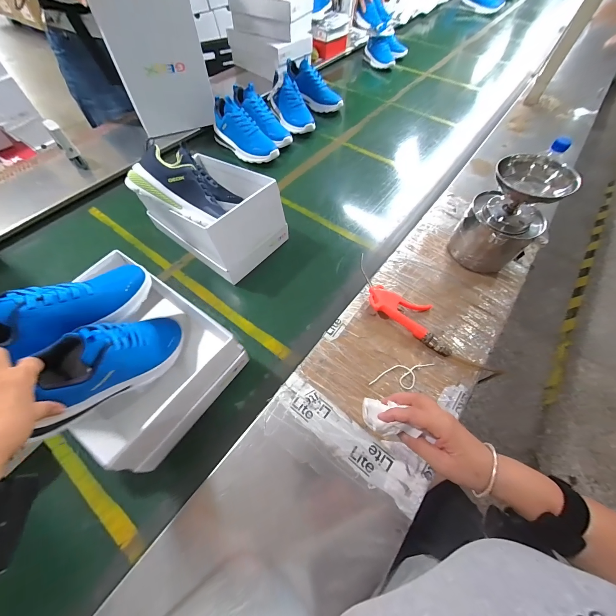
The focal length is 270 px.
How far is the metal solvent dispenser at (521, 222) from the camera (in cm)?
55.5
